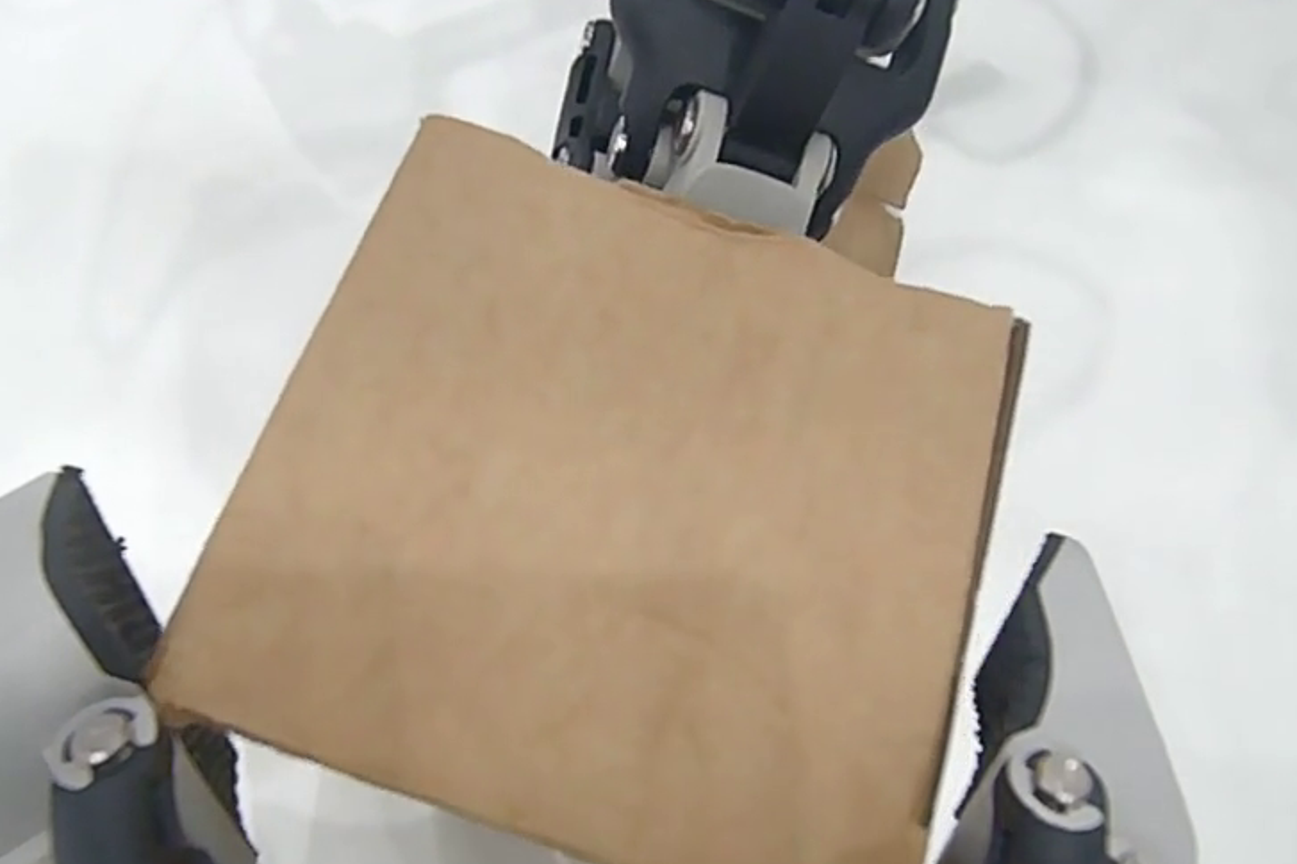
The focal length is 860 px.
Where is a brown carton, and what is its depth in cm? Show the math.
Pixel: (598, 540)
Edge pixels: (278, 406), (963, 644)
Apparent span = √((963 - 278)² + (644 - 406)²) = 725 px
True span ≈ 7.9 cm
Distance = focal length × true span / apparent span = 860 × 7.9 / 725 = 9.4 cm
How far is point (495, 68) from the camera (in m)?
0.22
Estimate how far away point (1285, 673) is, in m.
0.18
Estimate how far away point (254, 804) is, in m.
0.15
